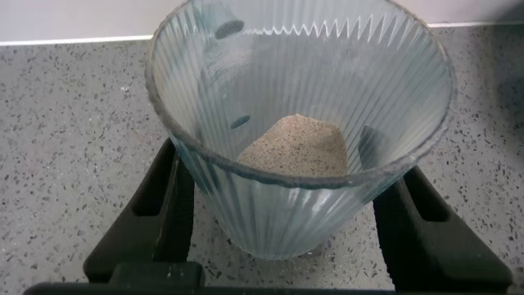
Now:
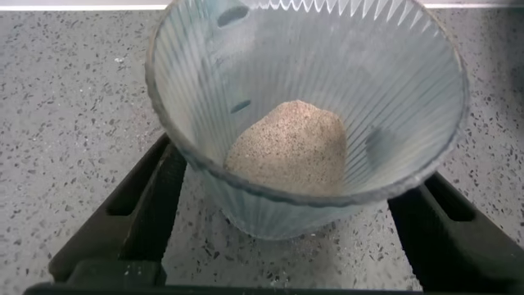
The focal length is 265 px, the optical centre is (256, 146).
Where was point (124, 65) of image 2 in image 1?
[130, 93]
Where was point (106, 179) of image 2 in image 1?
[115, 204]
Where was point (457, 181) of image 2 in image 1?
[447, 197]
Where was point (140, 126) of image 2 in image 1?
[145, 152]
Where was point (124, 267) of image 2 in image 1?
on the gripper
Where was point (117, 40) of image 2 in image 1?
[122, 70]
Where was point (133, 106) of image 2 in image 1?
[139, 134]
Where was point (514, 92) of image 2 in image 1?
[501, 108]
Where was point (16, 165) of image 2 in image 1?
[32, 192]
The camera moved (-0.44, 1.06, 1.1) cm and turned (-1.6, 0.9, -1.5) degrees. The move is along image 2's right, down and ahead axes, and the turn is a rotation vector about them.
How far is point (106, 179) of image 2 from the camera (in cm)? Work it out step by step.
Same point in image 1: (115, 204)
Lens distortion: small
Without the rotation = (115, 204) rotated by (1.6, -0.9, 1.5) degrees = (109, 193)
Disparity in y = 193 − 179 = 14 px
Pixels from centre = 193 − 146 = 47 px
Depth = (focal length × move down − pixels from centre × move ahead) ÷ disparity = (265 × 1.06 − 47 × 1.1) ÷ 14 = (280.9 − 51.7) ÷ 14 = 229.2 ÷ 14 = 16.4 cm
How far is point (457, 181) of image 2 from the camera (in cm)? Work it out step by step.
Same point in image 1: (447, 197)
Lens distortion: small
Without the rotation = (447, 197) rotated by (1.6, -0.9, 1.5) degrees = (439, 194)
Disparity in x = 439 − 457 = -18 px
Pixels from centre = 439 − 256 = 183 px
Depth = (focal length × move right − pixels from centre × move ahead) ÷ disparity = (265 × (-0.44) − 183 × 1.1) ÷ (-18) = (-116.6 − 201.3) ÷ (-18) = -317.9 ÷ (-18) = 17.7 cm
